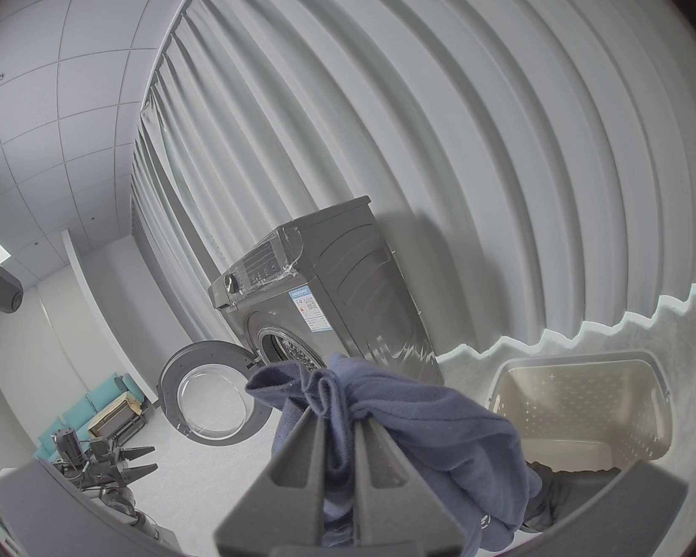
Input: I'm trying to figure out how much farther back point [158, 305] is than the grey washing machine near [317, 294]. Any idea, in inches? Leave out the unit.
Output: 105.9
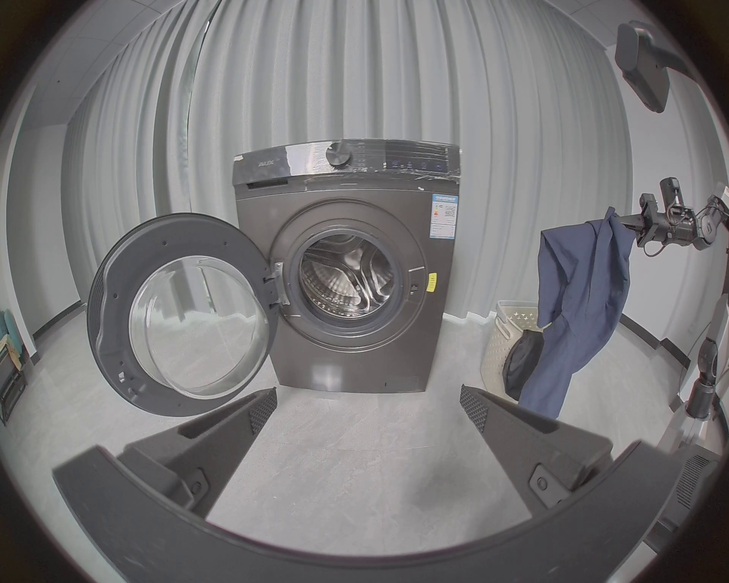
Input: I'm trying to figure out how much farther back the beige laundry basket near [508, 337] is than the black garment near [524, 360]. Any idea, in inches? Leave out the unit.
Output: 4.3
